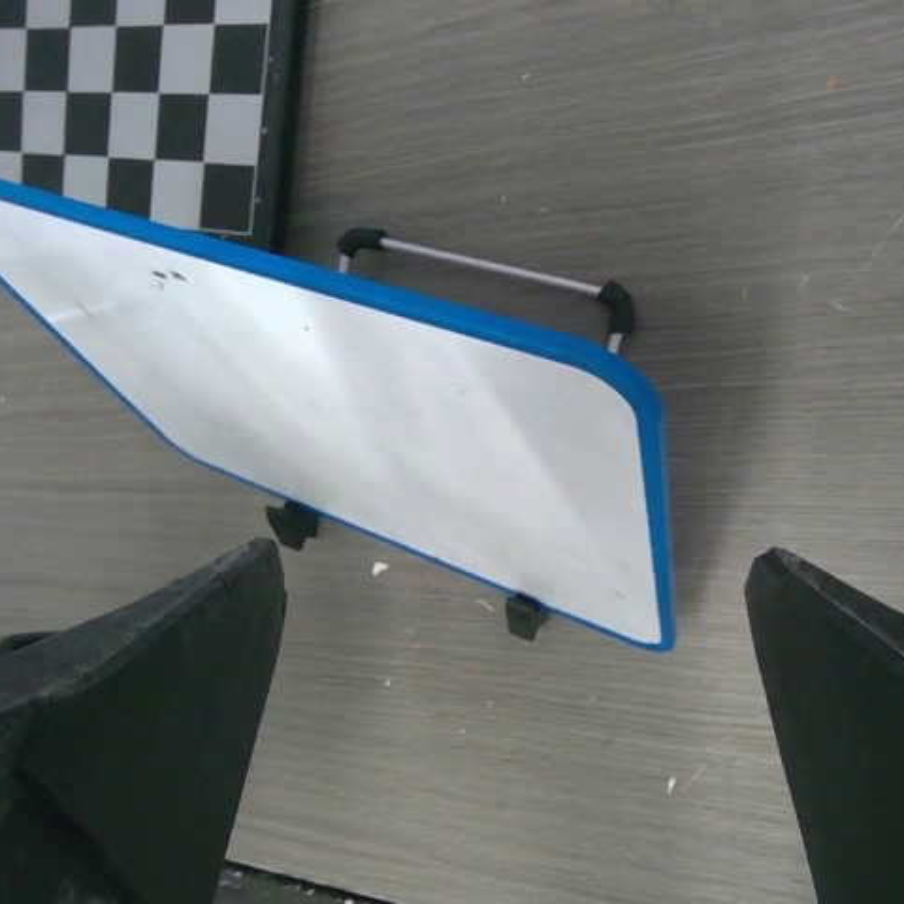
Sorting detections by x descending, would the chessboard at <115, 102> come before or after an object sitting exactly at the image centre?
=> after
Which way should the camera pan to push the chessboard at <115, 102> further from the centre of the view, left or right?
=> right
